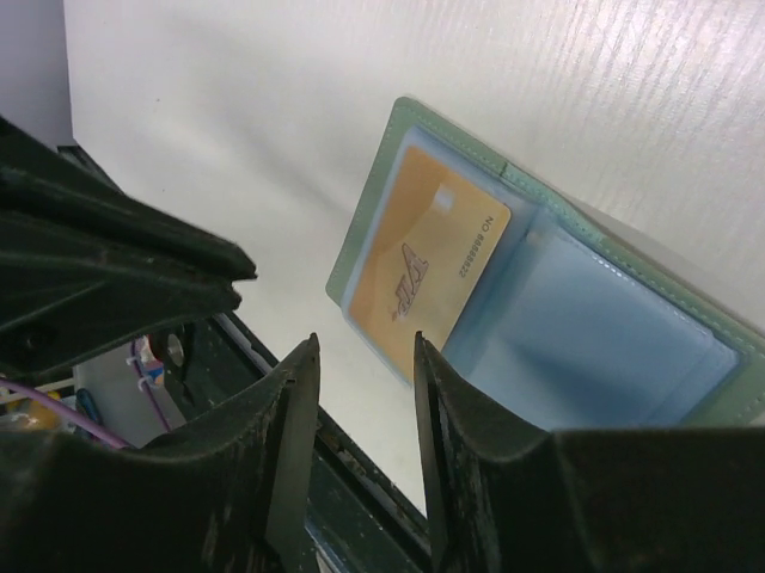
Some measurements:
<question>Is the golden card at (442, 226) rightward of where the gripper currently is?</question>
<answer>Yep.</answer>
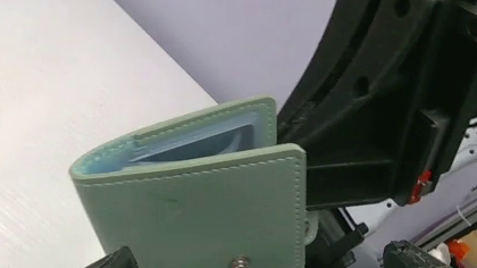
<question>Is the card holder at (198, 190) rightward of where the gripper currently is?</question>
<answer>Nope.</answer>
